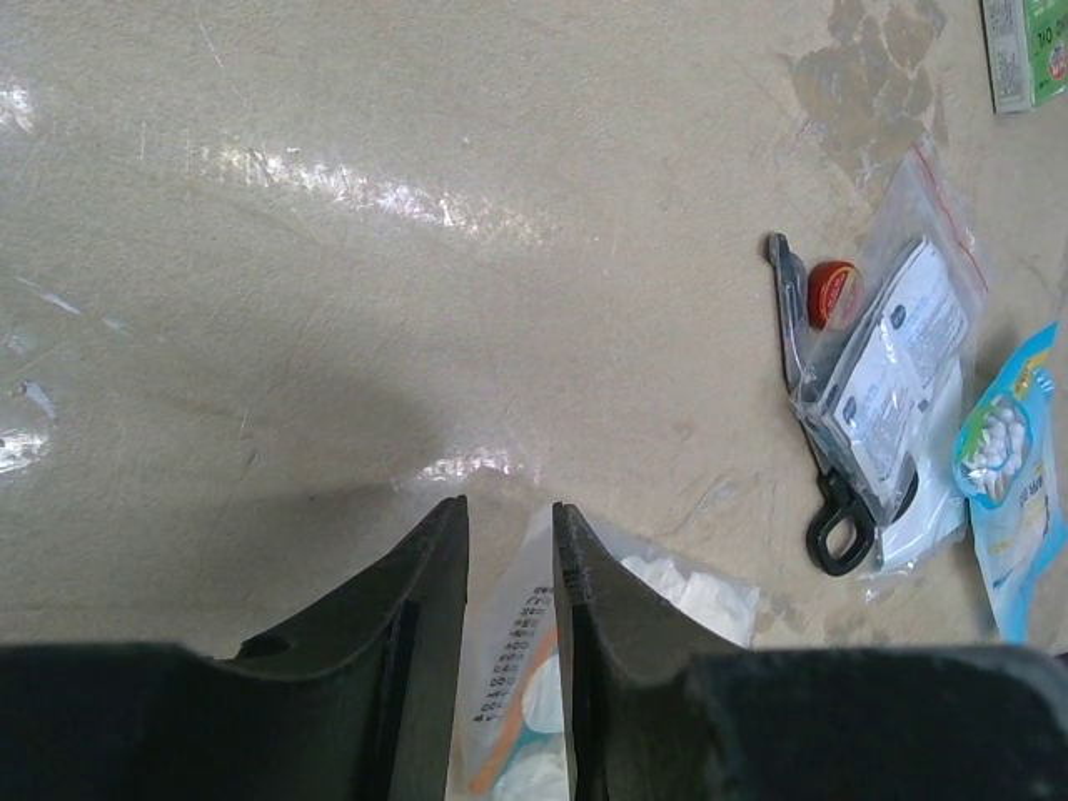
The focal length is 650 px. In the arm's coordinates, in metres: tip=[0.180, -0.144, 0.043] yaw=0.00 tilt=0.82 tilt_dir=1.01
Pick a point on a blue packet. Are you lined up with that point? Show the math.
Blue packet: pixel (1003, 454)
Going straight down, the gripper lands at: (452, 477)
Offset right in the picture ≈ 0.269 m
Offset up in the picture ≈ -0.024 m, ignoring height (the point only appears above the landing spot because of the viewpoint)
Picture right, in the arm's axes = (cos(yaw), sin(yaw)) = (cos(0.00), sin(0.00)) = (1.000, 0.000)
Picture up, in the arm's axes = (-sin(yaw), cos(yaw)) = (0.000, 1.000)
Move = offset right · picture right + offset up · picture up = 0.269 · (1.000, 0.000) + (-0.024) · (0.000, 1.000) = (0.269, -0.024) m
Goal = tip + move = (0.180, -0.144) + (0.269, -0.024) = (0.449, -0.168) m
Distance to move = √(0.269² + (-0.024)²) = 0.270 m
Lined up (within 0.02 m)? 0.270 ≥ 0.02, so no
